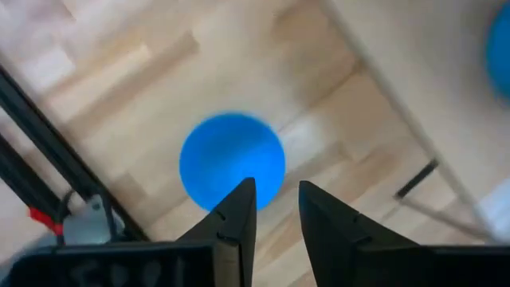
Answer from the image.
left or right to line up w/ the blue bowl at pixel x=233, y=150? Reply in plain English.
left

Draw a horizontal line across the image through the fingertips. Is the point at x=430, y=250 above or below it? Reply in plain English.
In the image, the point at x=430, y=250 is below the fingertips.

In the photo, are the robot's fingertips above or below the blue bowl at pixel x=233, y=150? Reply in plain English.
In the photo, the robot's fingertips are below the blue bowl at pixel x=233, y=150.

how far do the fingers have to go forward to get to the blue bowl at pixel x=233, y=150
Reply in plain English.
21.1cm in the pointing direction.

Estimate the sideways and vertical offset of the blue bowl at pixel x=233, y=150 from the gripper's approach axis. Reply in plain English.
It's 4.2cm to the left and 6.2cm down.

